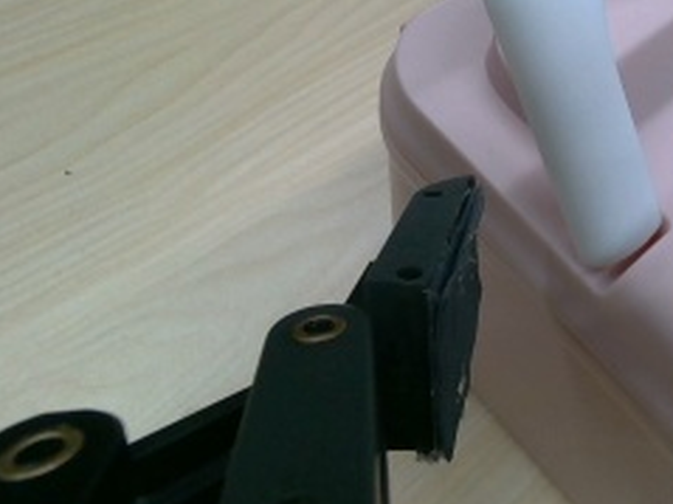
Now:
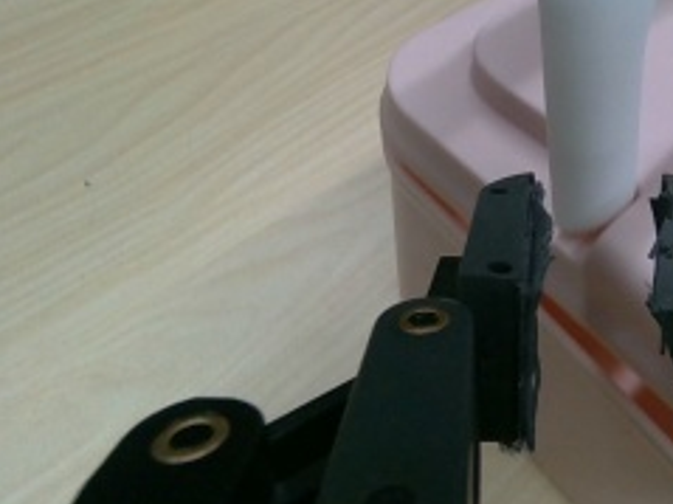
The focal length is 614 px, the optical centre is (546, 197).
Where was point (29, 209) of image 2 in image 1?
[7, 198]
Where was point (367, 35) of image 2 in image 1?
[372, 20]
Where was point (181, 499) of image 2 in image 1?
on the gripper
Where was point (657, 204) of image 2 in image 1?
out of view
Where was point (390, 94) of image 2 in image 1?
[394, 79]
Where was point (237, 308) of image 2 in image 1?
[227, 308]
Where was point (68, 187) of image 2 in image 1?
[50, 175]
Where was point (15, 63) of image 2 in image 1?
out of view
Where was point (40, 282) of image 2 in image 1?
[16, 277]
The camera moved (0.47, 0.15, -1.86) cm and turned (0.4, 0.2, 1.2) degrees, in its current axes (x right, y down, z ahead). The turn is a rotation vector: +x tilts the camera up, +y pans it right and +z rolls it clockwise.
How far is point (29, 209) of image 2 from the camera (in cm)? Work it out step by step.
Same point in image 1: (7, 198)
Lens distortion: too large to triangulate
Depth by eye ≈ 27.1 cm
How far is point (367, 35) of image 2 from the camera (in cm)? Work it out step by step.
Same point in image 1: (372, 20)
Lens distortion: small
With the camera's turn undone = (372, 20) rotated by (-0.4, -0.2, -1.2) degrees = (366, 28)
Parallax in y = 28 - 35 = -7 px, too small to triangulate
Depth by eye ≈ 36.4 cm
